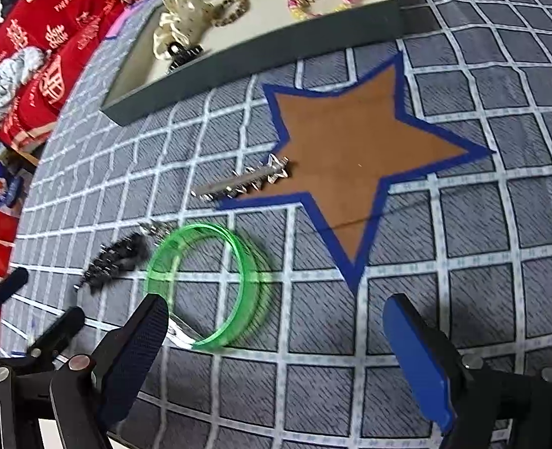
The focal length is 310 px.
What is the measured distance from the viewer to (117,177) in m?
0.26

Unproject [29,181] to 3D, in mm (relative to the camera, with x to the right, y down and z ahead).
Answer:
(-690, -116, 661)

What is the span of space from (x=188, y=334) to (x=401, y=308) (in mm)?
125

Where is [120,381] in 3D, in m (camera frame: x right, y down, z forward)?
(-0.045, 0.046, 0.074)

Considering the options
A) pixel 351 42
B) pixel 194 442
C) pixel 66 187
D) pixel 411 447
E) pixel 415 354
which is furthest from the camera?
pixel 66 187

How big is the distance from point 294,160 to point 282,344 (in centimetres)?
10.6

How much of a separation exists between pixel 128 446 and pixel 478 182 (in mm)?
276

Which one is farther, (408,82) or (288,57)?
(288,57)

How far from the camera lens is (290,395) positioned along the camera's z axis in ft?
0.46

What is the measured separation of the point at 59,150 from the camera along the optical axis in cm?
36.9

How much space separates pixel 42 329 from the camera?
9.68 inches

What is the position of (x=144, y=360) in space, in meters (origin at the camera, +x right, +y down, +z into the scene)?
(-0.044, 0.046, 0.091)

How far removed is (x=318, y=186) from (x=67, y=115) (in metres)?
0.47

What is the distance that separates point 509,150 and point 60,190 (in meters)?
0.44

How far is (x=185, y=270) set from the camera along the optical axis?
0.626 ft

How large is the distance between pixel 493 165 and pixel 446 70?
75 mm

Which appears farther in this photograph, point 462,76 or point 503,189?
point 462,76

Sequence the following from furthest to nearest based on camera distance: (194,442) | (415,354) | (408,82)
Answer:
(408,82)
(194,442)
(415,354)

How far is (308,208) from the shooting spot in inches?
6.71

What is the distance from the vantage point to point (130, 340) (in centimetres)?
8.5

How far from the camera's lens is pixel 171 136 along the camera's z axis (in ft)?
0.81

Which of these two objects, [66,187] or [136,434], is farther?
[66,187]

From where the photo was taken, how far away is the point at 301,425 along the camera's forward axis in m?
0.13
